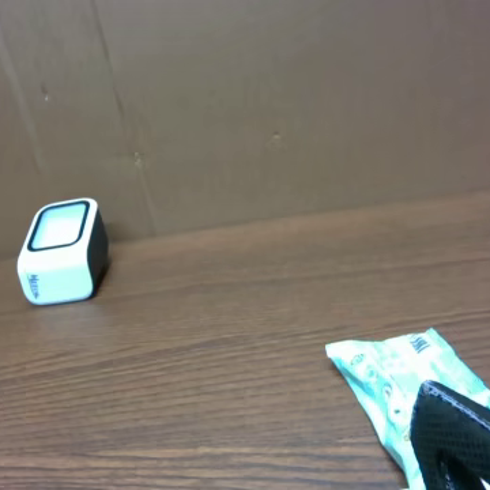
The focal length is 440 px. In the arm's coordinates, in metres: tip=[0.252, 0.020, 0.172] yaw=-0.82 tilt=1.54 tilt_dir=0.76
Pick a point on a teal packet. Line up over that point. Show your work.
Teal packet: pixel (385, 368)
Spot straight below the gripper: below the image
Offset right in the image ≈ 0.100 m
Offset up in the image ≈ 0.168 m
Image right, in the arm's axes = (cos(yaw), sin(yaw)) = (cos(-0.82), sin(-0.82)) = (0.682, -0.731)
Image up, in the arm's axes = (-sin(yaw), cos(yaw)) = (0.731, 0.682)
Move = offset right × image right + offset up × image up = 0.100 × (0.682, -0.731) + 0.168 × (0.731, 0.682) = (0.191, 0.041) m
Goal = tip + move = (0.252, 0.020) + (0.191, 0.041) = (0.443, 0.061) m
Length of the move = √(0.191² + 0.041²) = 0.195 m
Lined up before the move (within 0.02 m)? 0.195 ≥ 0.02, so no
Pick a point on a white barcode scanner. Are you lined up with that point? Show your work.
White barcode scanner: pixel (61, 266)
Spot straight below the gripper: below the image
Offset right in the image ≈ -0.193 m
Offset up in the image ≈ 0.377 m
Image right, in the arm's axes = (cos(yaw), sin(yaw)) = (cos(-0.82), sin(-0.82)) = (0.682, -0.731)
Image up, in the arm's axes = (-sin(yaw), cos(yaw)) = (0.731, 0.682)
Move = offset right × image right + offset up × image up = -0.193 × (0.682, -0.731) + 0.377 × (0.731, 0.682) = (0.144, 0.398) m
Goal = tip + move = (0.252, 0.020) + (0.144, 0.398) = (0.396, 0.418) m
Length of the move = √(0.144² + 0.398²) = 0.423 m
Lined up (within 0.02 m)? 0.423 ≥ 0.02, so no
